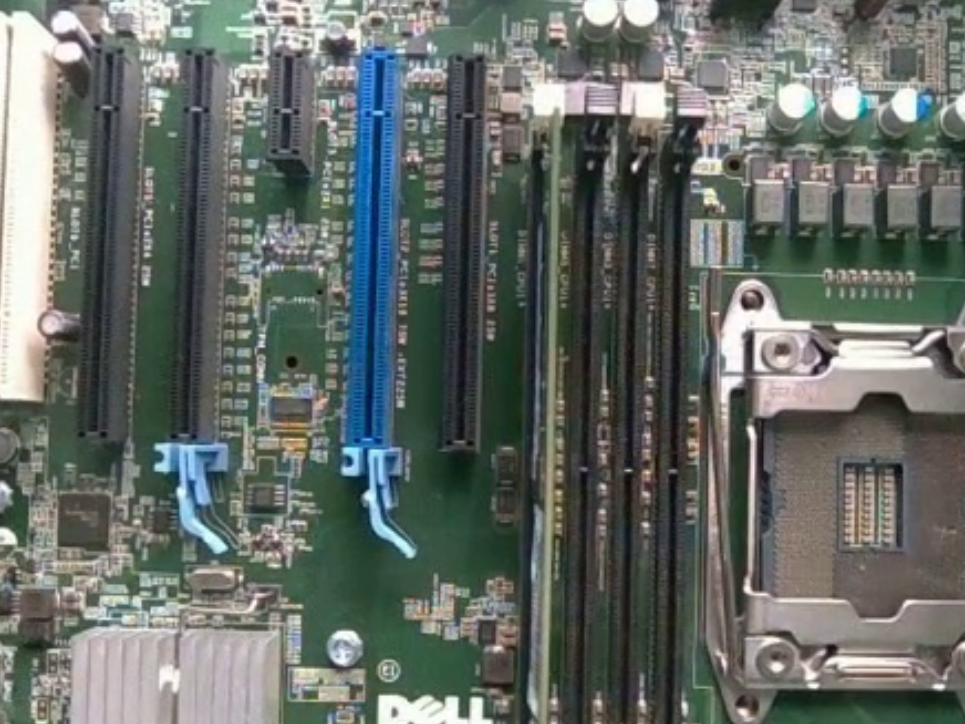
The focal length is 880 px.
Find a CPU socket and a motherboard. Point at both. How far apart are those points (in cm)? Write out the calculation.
CPU socket: pixel (875, 534), depth ≈ 20.2 cm
Motherboard: pixel (461, 331), depth ≈ 20.1 cm
Gap in the image plane ≈ 10.7 cm
Depth gap = 20.2 - 20.1 = 0.1 cm
Straight-line distance = √(gap in the image plane² + depth gap²) = √(10.7² + 0.1²) = 10.7 cm
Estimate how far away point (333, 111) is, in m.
0.207
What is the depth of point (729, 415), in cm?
20.3
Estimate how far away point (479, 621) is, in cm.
20.2
